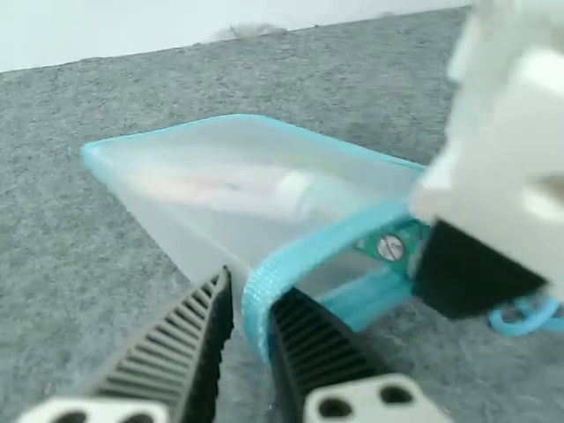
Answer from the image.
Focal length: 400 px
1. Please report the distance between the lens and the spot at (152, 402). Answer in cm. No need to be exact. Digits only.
8
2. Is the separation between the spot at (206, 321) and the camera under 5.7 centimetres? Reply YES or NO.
NO
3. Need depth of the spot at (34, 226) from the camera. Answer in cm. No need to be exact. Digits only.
26
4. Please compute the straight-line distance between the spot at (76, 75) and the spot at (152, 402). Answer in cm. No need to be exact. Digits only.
39
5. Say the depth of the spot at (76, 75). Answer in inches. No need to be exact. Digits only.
15
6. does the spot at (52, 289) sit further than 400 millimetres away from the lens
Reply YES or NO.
NO
